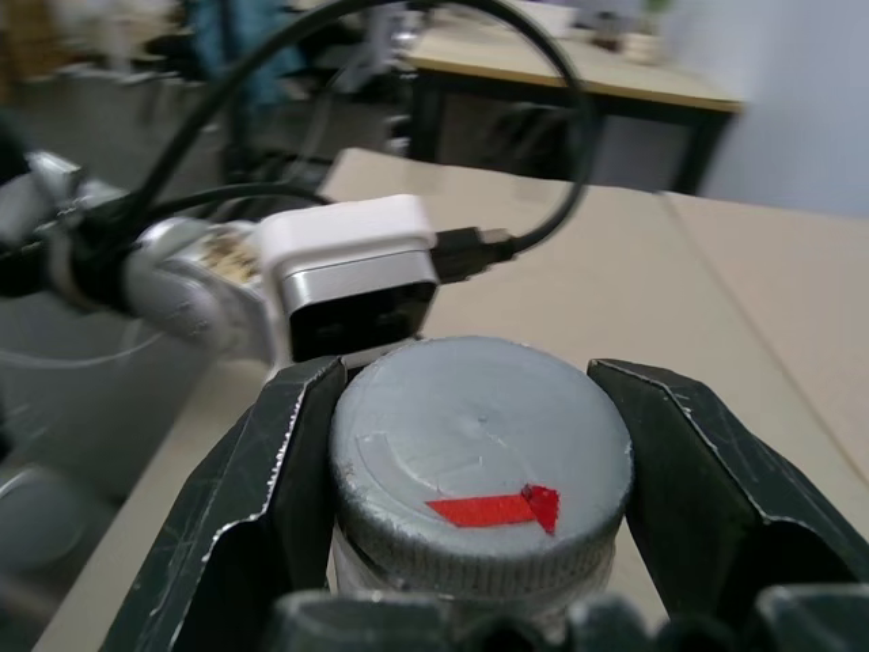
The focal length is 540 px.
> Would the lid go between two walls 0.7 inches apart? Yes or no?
no
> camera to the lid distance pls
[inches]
3
